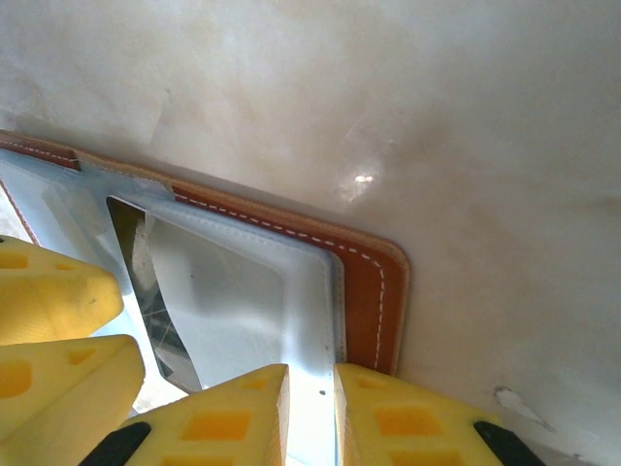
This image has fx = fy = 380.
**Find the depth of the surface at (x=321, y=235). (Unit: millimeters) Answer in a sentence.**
Seen from the camera, the surface at (x=321, y=235) lies at a depth of 73 millimetres.

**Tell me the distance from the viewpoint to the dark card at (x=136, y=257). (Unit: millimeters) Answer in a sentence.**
The estimated depth of the dark card at (x=136, y=257) from the camera is 110 millimetres.

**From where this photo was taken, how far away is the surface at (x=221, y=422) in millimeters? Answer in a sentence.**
As far as I can tell, the surface at (x=221, y=422) is 69 millimetres from the camera.

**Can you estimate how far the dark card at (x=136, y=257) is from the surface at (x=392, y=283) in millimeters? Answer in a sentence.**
The distance from the surface at (x=392, y=283) to the dark card at (x=136, y=257) is 77 millimetres.

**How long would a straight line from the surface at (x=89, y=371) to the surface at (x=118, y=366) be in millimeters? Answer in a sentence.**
The surface at (x=89, y=371) and the surface at (x=118, y=366) are 9 millimetres apart.

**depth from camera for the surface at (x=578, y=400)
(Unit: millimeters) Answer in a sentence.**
From the viewpoint of this photo, the surface at (x=578, y=400) is 65 millimetres away.

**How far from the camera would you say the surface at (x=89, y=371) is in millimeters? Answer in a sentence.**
Along the camera's viewing axis, the surface at (x=89, y=371) is 80 millimetres out.

